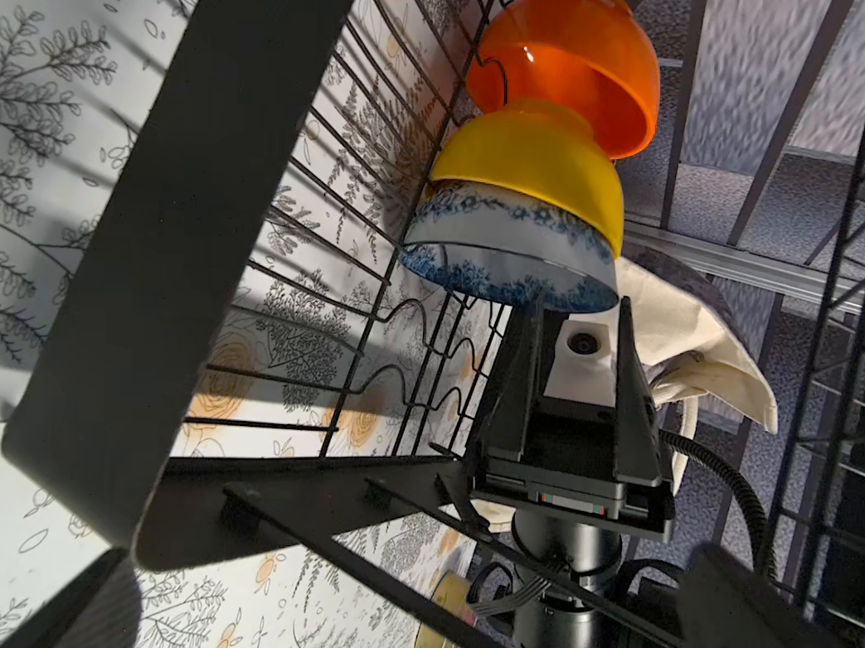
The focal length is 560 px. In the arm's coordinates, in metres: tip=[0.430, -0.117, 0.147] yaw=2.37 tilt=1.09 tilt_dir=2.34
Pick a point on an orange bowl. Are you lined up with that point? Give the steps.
Orange bowl: at (565, 47)
Spot straight below the gripper: (92, 406)
Offset right in the image ≈ 0.224 m
Offset up in the image ≈ 0.045 m
Image right, in the arm's axes = (cos(yaw), sin(yaw)) = (cos(2.37), sin(2.37)) = (-0.717, 0.697)
Image up, in the arm's axes = (-sin(yaw), cos(yaw)) = (-0.697, -0.717)
Move = offset right × image right + offset up × image up = 0.224 × (-0.717, 0.697) + 0.045 × (-0.697, -0.717) = (-0.192, 0.124) m
New position = tip + move = (0.430, -0.117) + (-0.192, 0.124) = (0.238, 0.007) m
Distance to move = √((-0.192)² + 0.124²) = 0.229 m
Lined up (within 0.02 m)? 0.229 ≥ 0.02, so no
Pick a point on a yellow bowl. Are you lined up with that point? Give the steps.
Yellow bowl: at (526, 147)
Spot straight below the gripper: (92, 406)
Offset right in the image ≈ 0.197 m
Offset up in the image ≈ 0.006 m
Image right, in the arm's axes = (cos(yaw), sin(yaw)) = (cos(2.37), sin(2.37)) = (-0.717, 0.697)
Image up, in the arm's axes = (-sin(yaw), cos(yaw)) = (-0.697, -0.717)
Move = offset right × image right + offset up × image up = 0.197 × (-0.717, 0.697) + 0.006 × (-0.697, -0.717) = (-0.145, 0.133) m
New position = tip + move = (0.430, -0.117) + (-0.145, 0.133) = (0.285, 0.016) m
Distance to move = √((-0.145)² + 0.133²) = 0.197 m
Lined up (within 0.02 m)? 0.197 ≥ 0.02, so no
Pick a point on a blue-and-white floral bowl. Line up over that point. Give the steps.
Blue-and-white floral bowl: at (504, 248)
Spot straight below the gripper: (92, 406)
Offset right in the image ≈ 0.159 m
Offset up in the image ≈ -0.024 m (as if seen from straight overhead; perspective puts the point's pixel above the landing spot)
Image right, in the arm's axes = (cos(yaw), sin(yaw)) = (cos(2.37), sin(2.37)) = (-0.717, 0.697)
Image up, in the arm's axes = (-sin(yaw), cos(yaw)) = (-0.697, -0.717)
Move = offset right × image right + offset up × image up = 0.159 × (-0.717, 0.697) + (-0.024) × (-0.697, -0.717) = (-0.097, 0.128) m
New position = tip + move = (0.430, -0.117) + (-0.097, 0.128) = (0.333, 0.011) m
Distance to move = √((-0.097)² + 0.128²) = 0.161 m
Lined up before moving (within 0.02 m)? 0.161 ≥ 0.02, so no
